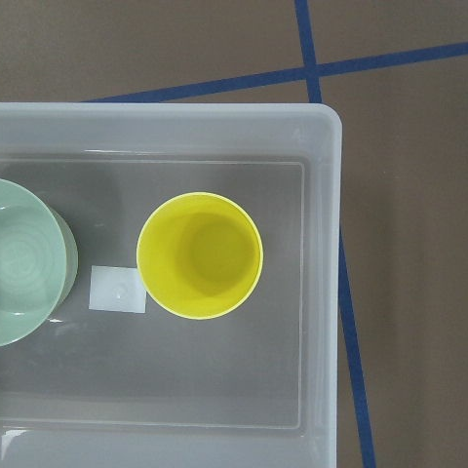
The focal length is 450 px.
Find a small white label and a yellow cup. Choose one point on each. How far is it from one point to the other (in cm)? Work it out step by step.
Small white label: pixel (117, 290), depth ≈ 35.9 cm
Yellow cup: pixel (200, 253), depth ≈ 35.0 cm
Difference in the image plane ≈ 7.3 cm
Depth difference = 35.9 - 35.0 = 0.9 cm
Straight-line distance = sqrt(difference in the image plane^2 + depth difference^2) = sqrt(7.3^2 + 0.9^2) = 7.4 cm
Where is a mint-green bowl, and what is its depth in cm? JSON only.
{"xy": [16, 246], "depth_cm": 36.1}
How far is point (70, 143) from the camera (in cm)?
34.1
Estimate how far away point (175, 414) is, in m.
0.355
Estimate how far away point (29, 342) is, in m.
0.361
